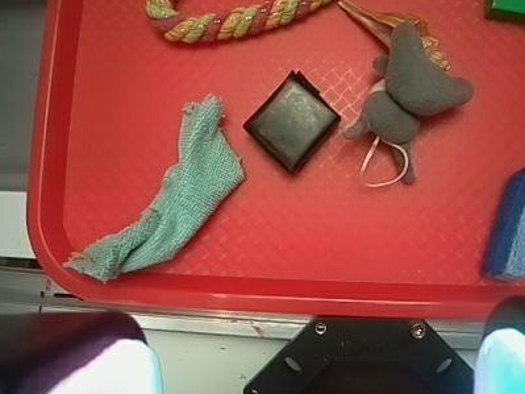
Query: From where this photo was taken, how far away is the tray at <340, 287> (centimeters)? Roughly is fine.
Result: Roughly 27 cm.
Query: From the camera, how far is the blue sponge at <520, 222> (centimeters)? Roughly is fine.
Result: Roughly 25 cm.
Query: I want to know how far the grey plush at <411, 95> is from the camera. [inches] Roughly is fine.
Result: Roughly 10 in.
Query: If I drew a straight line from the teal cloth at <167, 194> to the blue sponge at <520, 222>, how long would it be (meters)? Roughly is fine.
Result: Roughly 0.21 m.
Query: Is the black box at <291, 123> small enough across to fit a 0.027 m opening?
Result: No.
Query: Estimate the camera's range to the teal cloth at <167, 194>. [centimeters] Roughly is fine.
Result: Roughly 27 cm.
